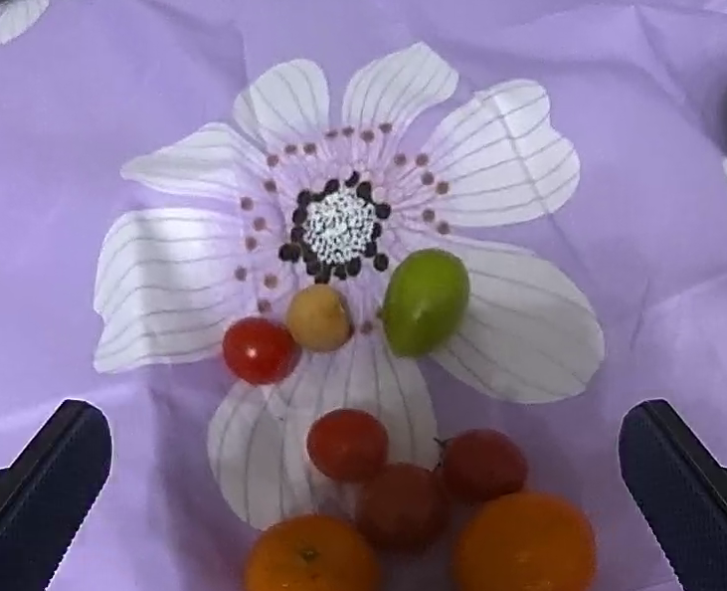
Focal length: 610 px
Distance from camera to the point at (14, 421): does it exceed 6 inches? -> yes
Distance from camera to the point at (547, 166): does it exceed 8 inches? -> yes
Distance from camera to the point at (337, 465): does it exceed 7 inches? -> yes
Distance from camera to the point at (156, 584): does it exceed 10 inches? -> no
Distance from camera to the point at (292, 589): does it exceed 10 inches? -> no
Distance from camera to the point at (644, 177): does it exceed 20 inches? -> no
